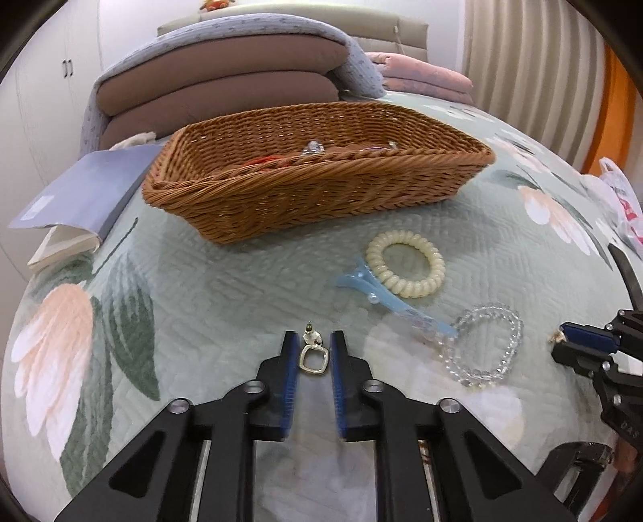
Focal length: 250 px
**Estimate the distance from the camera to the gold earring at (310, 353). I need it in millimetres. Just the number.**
123

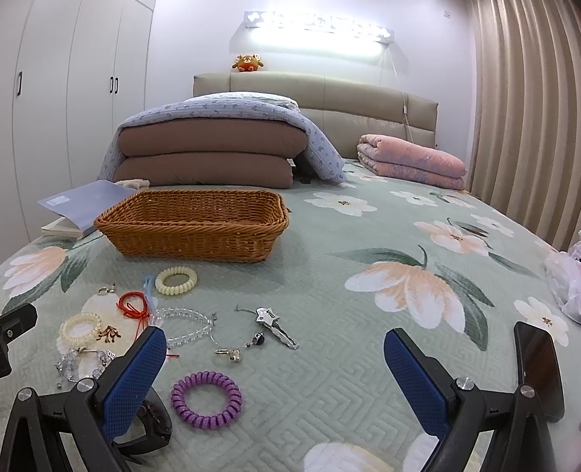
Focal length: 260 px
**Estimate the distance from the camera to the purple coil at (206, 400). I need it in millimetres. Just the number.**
163

